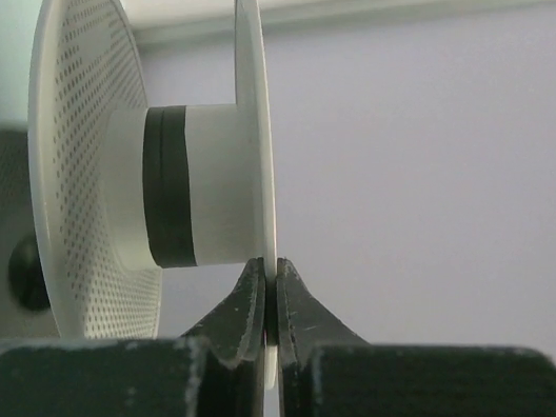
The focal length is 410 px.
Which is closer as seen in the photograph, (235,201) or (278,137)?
(235,201)

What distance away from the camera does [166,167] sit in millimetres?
176

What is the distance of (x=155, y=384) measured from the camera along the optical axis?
3.2 cm

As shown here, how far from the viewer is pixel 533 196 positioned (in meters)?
0.41

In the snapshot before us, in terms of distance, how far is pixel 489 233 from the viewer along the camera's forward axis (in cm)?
40.7

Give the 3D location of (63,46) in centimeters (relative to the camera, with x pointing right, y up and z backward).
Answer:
(-7.4, 5.6, -14.1)

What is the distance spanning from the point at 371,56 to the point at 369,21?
0.209ft

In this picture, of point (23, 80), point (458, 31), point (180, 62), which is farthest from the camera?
point (180, 62)

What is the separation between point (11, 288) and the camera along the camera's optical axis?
24.9 centimetres

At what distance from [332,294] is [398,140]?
0.19 m

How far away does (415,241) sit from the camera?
415mm

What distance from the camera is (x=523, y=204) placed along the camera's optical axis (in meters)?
0.41

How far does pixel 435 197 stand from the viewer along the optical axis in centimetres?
43.2

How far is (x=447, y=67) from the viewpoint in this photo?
1.653 feet

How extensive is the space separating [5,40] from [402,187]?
0.39 meters

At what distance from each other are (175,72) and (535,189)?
0.47 meters

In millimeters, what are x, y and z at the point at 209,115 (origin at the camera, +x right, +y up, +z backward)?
(-32, 43, -190)

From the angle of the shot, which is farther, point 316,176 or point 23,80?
point 316,176

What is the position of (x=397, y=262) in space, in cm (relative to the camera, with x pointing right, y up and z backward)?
(11.9, -5.4, -40.9)

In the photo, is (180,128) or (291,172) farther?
(291,172)

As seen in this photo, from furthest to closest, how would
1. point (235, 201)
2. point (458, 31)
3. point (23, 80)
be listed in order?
point (458, 31)
point (23, 80)
point (235, 201)

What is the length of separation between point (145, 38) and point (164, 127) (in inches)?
19.55

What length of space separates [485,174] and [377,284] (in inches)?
6.60
